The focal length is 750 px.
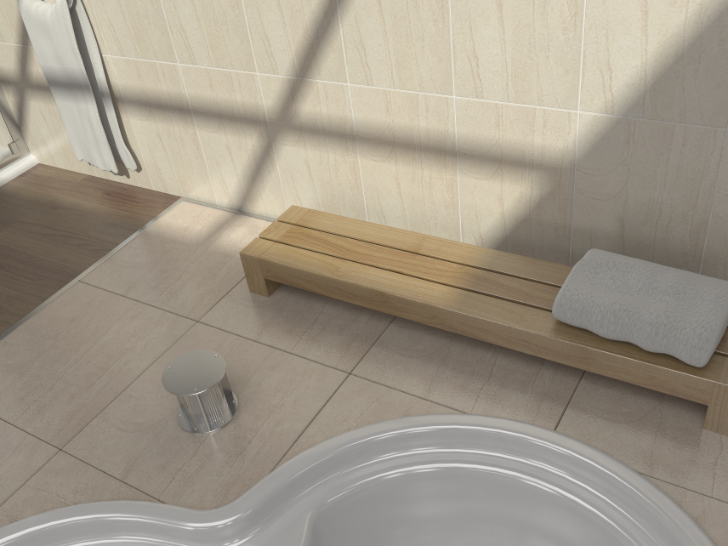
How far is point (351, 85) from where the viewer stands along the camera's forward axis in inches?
78.0

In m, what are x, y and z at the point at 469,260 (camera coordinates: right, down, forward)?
(0.27, -0.03, 1.91)

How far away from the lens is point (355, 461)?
166cm

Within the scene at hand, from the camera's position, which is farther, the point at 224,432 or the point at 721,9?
the point at 224,432

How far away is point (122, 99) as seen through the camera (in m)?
2.51

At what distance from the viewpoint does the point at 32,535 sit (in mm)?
1548

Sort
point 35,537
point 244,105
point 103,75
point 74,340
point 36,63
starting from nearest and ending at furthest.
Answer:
1. point 35,537
2. point 74,340
3. point 244,105
4. point 103,75
5. point 36,63

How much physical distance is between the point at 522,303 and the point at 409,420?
0.38m

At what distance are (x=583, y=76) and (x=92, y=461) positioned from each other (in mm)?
1391

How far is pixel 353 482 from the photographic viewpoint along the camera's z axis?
1636 millimetres

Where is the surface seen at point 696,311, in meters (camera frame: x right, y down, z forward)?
(0.67, 0.08, 1.54)

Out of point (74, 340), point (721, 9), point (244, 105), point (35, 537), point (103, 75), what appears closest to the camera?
point (721, 9)

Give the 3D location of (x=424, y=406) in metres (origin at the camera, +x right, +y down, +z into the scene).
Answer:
(0.14, 0.30, 1.72)

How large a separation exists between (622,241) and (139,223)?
1556 mm

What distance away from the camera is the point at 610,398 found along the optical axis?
1679 millimetres

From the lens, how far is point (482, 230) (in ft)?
6.67

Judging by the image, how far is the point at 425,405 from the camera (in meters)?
1.73

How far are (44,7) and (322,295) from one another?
4.21 ft

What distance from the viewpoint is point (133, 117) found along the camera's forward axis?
2.53 m

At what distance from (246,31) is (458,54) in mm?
632

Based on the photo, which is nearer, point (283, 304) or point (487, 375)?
point (487, 375)

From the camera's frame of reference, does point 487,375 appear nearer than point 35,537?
No

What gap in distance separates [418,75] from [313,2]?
325 millimetres
